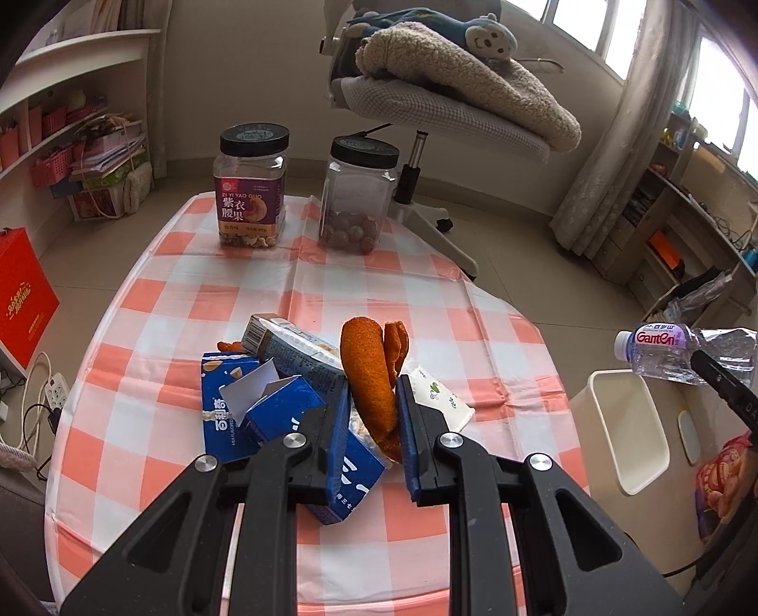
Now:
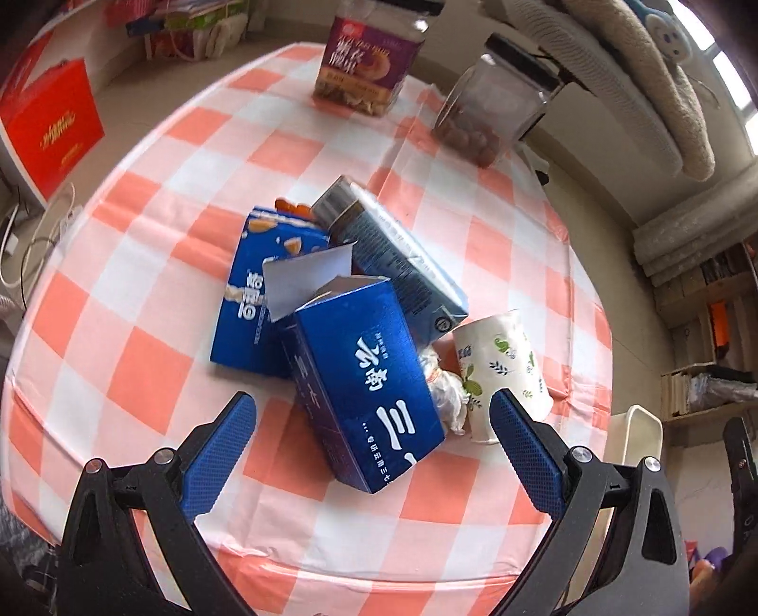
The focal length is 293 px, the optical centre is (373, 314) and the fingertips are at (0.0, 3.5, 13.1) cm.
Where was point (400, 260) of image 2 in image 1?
[307, 359]
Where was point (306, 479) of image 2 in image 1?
[301, 530]
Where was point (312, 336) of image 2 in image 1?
[262, 425]
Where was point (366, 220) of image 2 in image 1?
[276, 341]
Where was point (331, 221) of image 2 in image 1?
[255, 349]
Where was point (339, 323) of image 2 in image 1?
[277, 412]
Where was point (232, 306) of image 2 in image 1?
[210, 424]
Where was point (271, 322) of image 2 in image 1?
[238, 427]
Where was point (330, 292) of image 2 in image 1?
[266, 395]
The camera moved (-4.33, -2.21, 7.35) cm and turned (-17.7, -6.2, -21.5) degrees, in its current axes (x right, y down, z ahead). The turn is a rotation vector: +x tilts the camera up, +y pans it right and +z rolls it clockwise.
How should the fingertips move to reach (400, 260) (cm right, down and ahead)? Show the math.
Same point in image 1: (307, 359)
Lens distortion: too large to triangulate
Estimated depth: about 17.3 cm
Right of the camera = (x - centre x) * depth / focal length = (400 - 373) * 17.3 / 293 = 1.6 cm
Down from the camera = (y - centre y) * depth / focal length = (260 - 314) * 17.3 / 293 = -3.2 cm
Offset = (right, down, depth) - fingertips = (1.6, -3.2, 17.3) - (0.0, 3.5, 13.1) = (1.6, -6.7, 4.2) cm
Between the fingers? no
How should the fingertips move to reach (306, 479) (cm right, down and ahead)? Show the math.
Same point in image 1: (301, 530)
Lens distortion: too large to triangulate
Estimated depth: about 16.4 cm
Right of the camera: about -4.3 cm
Down from the camera: about 10.7 cm
Offset = (right, down, depth) - fingertips = (-4.3, 10.7, 16.4) - (0.0, 3.5, 13.1) = (-4.3, 7.2, 3.3) cm
Between the fingers? no
